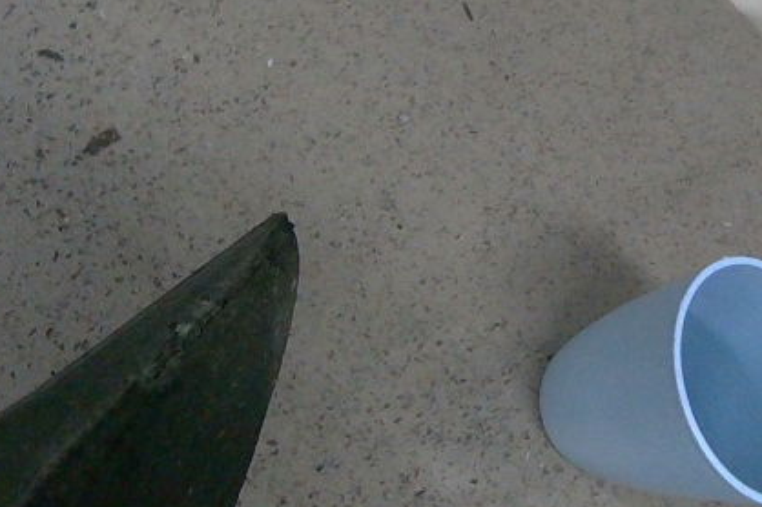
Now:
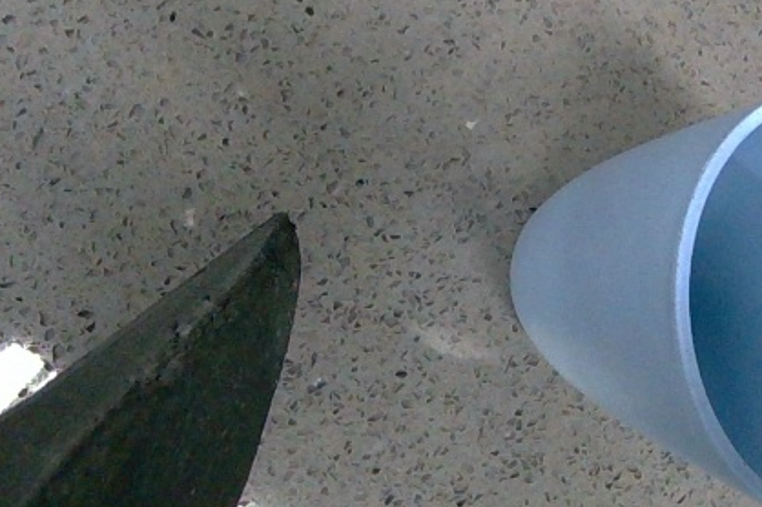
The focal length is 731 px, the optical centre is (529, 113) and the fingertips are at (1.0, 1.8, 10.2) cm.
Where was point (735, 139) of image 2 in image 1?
[691, 291]
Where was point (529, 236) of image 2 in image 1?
[551, 374]
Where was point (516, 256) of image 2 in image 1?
[543, 390]
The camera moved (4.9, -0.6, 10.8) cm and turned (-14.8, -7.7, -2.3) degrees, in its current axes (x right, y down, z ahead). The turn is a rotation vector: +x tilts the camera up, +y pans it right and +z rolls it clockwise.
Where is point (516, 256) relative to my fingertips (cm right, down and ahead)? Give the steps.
In image 1: (543, 390)
Lens distortion: small
Corrected for the turn = (543, 390) rotated by (14.8, 7.7, 2.3) degrees = (632, 193)
Parallax in x = 632 - 516 = 116 px
Pixels from centre = 632 - 529 = 103 px
Depth = (focal length * move right - pixels from centre * move ahead) / parallax = (731 * 4.9 - 103 * 10.8) / 116 = (3581.9 - 1112.4) / 116 = 2469.5 / 116 = 21.3 cm
Right of the camera = (x - centre x) * depth / focal length = (516 - 529) * 21.3 / 731 = -0.4 cm
Down from the camera = (y - centre y) * depth / focal length = (256 - 113) * 21.3 / 731 = 4.2 cm
From the fingertips = (right, down, depth) - fingertips = (-0.4, 4.2, 21.3) - (1.0, 1.8, 10.2) = (-1.4, 2.4, 11.1) cm
Between the fingers? no
